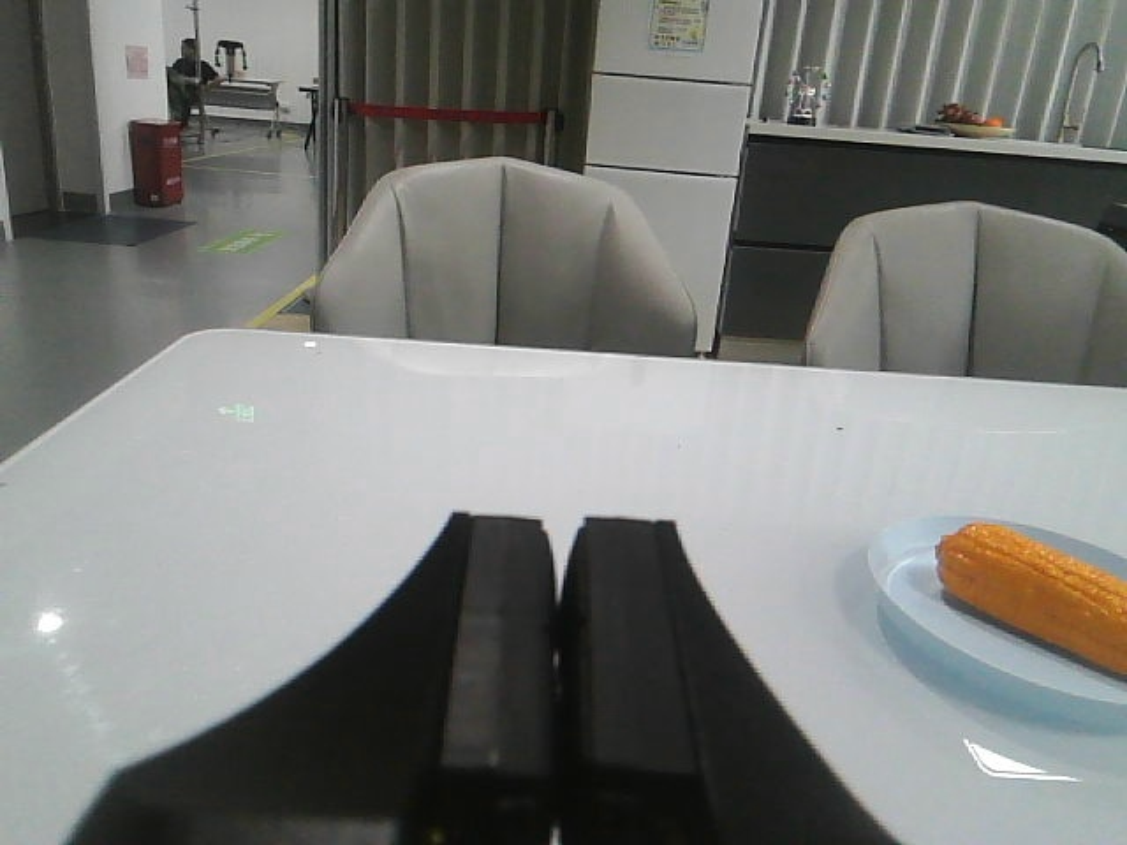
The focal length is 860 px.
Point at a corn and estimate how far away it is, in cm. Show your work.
Position in the image: (1023, 581)
Endpoints: (1021, 631), (1058, 551)
Apparent size = √((1058 − 1021)² + (631 − 551)²) = 88 px
Physical size ≈ 4.9 cm
Distance = focal length × physical size / apparent size = 860 × 4.9 / 88 = 47.9 cm
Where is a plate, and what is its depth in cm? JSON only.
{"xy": [999, 661], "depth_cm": 45.1}
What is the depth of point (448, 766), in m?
0.072
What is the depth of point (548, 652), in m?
0.089
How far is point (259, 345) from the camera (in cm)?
85.9
